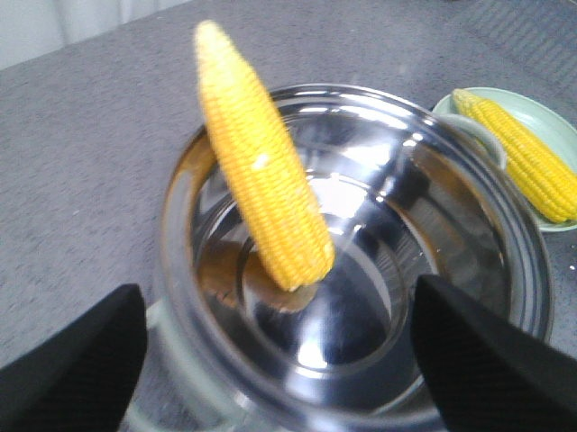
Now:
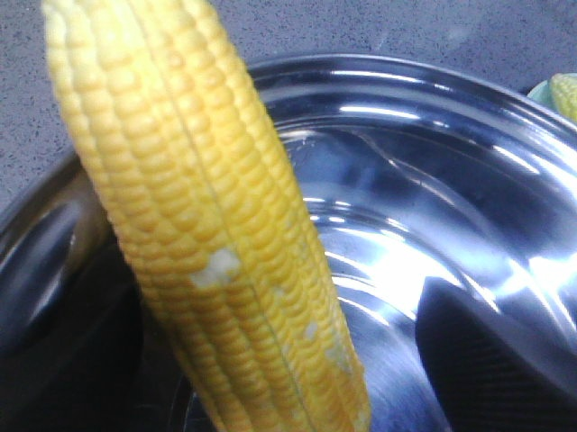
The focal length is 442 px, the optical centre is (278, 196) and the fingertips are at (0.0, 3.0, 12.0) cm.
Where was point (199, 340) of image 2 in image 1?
[254, 194]
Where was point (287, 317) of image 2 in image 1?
[288, 184]
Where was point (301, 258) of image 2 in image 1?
[292, 162]
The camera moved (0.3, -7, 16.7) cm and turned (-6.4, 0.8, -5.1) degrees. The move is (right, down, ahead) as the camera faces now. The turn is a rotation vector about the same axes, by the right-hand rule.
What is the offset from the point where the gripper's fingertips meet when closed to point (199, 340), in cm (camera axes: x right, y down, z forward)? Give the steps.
Same point in image 1: (254, 194)
Lens distortion: small
Corrected for the turn = (254, 194) rotated by (6.4, -0.8, 5.1) degrees = (250, 142)
Disparity in y = 142 − 340 = -198 px
Pixels from centre = 142 − 196 = -54 px
Depth = (focal length × move down − pixels from centre × move ahead) / disparity = (442 × (-7) − (-54) × 16.7) / (-198) = (-3094 − (-901.8)) / (-198) = -2192.2 / (-198) = 11.1 cm
Right of the camera = (x − centre x) × depth / focal length = (199 − 278) × 11.1 / 442 = -2.0 cm
Down from the camera = (y − centre y) × depth / focal length = (340 − 196) × 11.1 / 442 = 3.6 cm
Offset = (right, down, depth) − fingertips = (-2.0, 3.6, 11.1) − (0.0, 3.0, 12.0) = (-2.0, 0.6, -0.9) cm
Between the fingers? maybe
